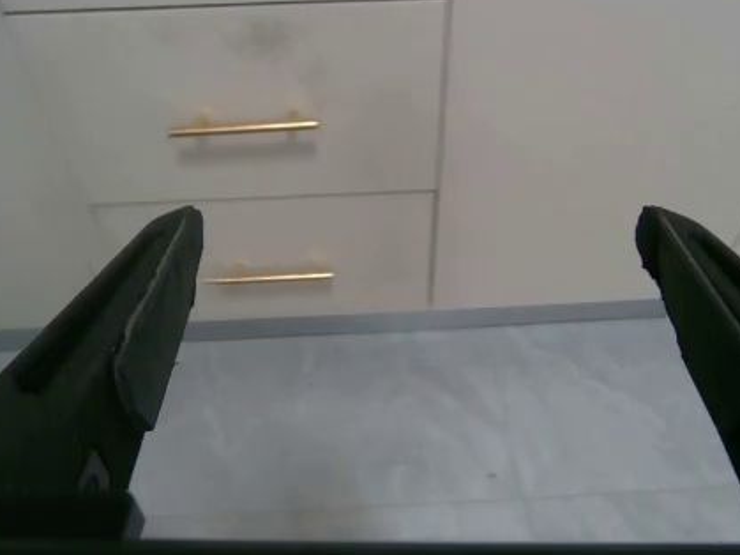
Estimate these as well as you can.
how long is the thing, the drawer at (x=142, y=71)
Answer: 0.410 m
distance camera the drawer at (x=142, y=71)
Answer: 0.578 m
